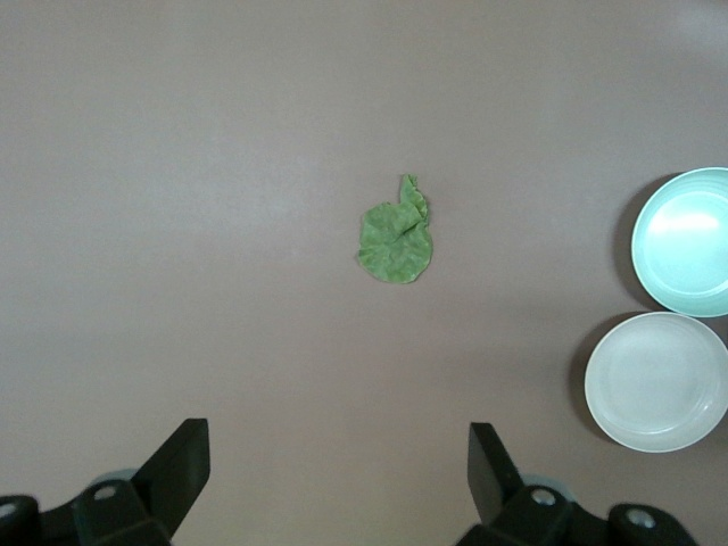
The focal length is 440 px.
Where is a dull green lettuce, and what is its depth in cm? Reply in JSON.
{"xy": [395, 241], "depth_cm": 61.7}
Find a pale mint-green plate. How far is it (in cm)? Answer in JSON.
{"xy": [680, 228], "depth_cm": 59.3}
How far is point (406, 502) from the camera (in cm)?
65.5
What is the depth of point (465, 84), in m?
0.598
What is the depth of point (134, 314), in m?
0.650
